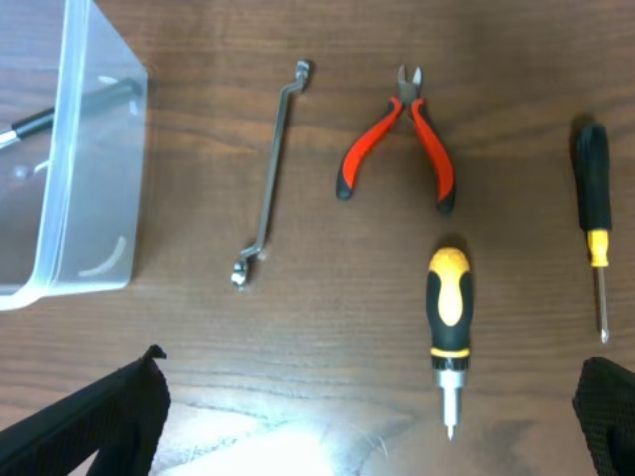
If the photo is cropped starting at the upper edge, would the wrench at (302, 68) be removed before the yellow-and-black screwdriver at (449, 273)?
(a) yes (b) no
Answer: a
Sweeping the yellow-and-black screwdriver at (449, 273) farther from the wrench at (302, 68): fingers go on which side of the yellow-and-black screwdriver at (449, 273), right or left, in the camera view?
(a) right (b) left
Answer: b
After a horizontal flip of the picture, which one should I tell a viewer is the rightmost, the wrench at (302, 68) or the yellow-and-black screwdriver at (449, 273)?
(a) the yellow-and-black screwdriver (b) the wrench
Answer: b
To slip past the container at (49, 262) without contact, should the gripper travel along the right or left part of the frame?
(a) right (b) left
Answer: a
